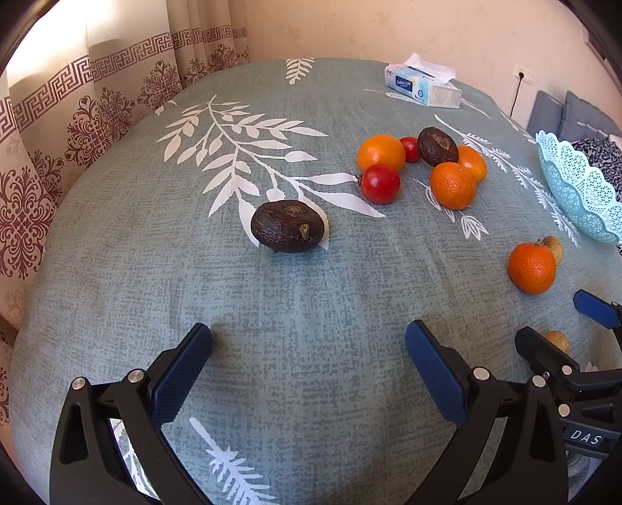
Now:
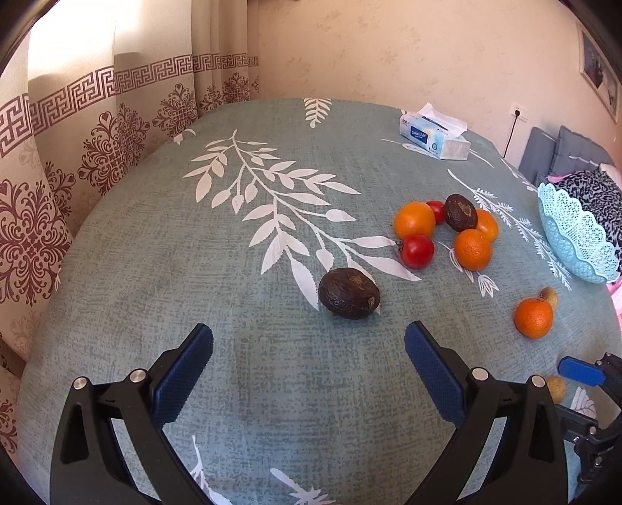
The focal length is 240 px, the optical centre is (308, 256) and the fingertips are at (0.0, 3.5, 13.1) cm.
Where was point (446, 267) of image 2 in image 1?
[419, 204]
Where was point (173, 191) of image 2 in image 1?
[145, 155]
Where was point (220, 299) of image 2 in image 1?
[167, 243]
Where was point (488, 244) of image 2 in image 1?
[472, 180]
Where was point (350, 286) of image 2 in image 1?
[279, 213]
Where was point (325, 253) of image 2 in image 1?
[276, 192]
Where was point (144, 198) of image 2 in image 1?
[119, 165]
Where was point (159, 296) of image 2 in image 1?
[117, 247]
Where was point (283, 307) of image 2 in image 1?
[222, 245]
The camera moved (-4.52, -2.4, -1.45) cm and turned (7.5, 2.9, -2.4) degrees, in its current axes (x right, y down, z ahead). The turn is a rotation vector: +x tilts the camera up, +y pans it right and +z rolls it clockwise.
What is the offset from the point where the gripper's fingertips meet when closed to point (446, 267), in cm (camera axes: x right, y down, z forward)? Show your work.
Match in image 1: (419, 204)
Lens distortion: too large to triangulate
Depth ≈ 19.0 cm
Right of the camera ≈ 12.4 cm
Down from the camera ≈ 1.0 cm
From the fingertips = (right, down, depth) − fingertips = (12.4, 1.0, 19.0) − (0.0, 3.5, 13.1) = (12.4, -2.5, 5.9) cm
Is that point where the fingertips would close? no
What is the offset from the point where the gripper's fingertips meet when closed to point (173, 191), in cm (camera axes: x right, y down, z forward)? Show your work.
Match in image 1: (145, 155)
Lens distortion: too large to triangulate
Depth ≈ 23.5 cm
Right of the camera ≈ -15.3 cm
Down from the camera ≈ -7.4 cm
From the fingertips = (right, down, depth) − fingertips = (-15.3, -7.4, 23.5) − (0.0, 3.5, 13.1) = (-15.3, -10.9, 10.4) cm
Is that point where the fingertips would close? no
